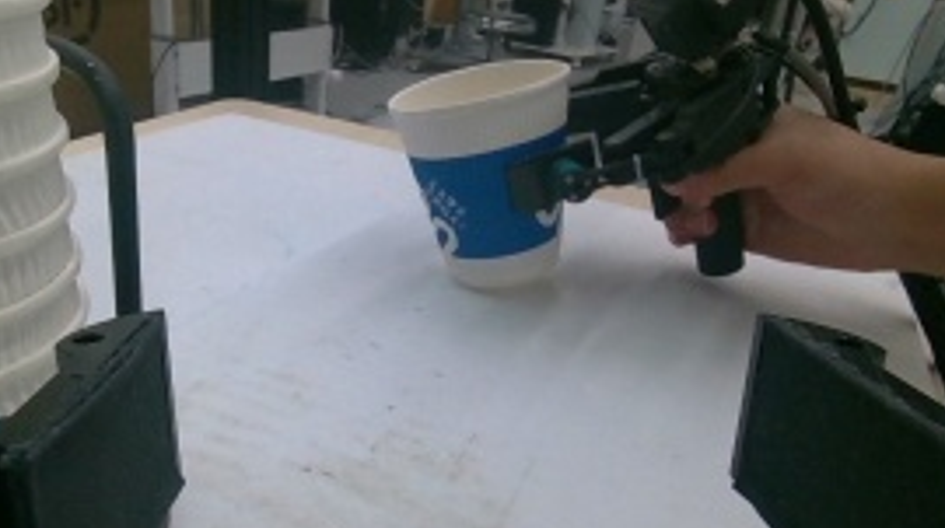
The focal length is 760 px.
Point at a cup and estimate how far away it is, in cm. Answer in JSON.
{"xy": [484, 113], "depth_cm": 32.6}
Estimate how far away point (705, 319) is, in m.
0.376
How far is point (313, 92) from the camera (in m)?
2.826
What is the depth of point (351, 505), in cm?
24.0
